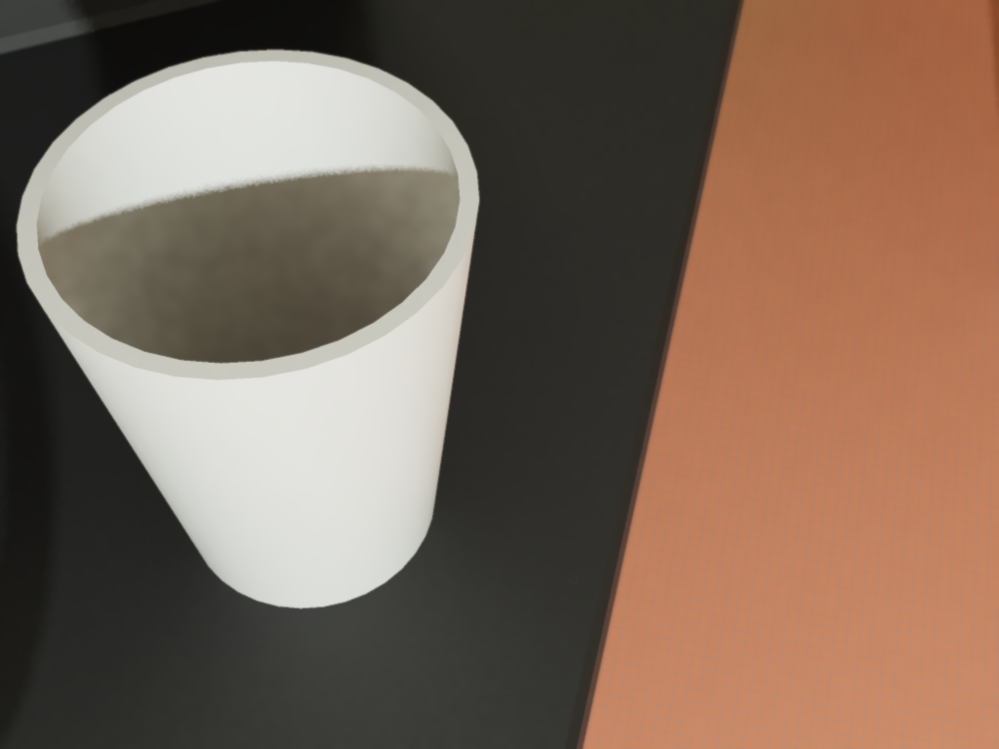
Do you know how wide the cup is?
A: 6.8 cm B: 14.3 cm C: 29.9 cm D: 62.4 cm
A
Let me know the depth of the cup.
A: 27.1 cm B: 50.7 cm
A
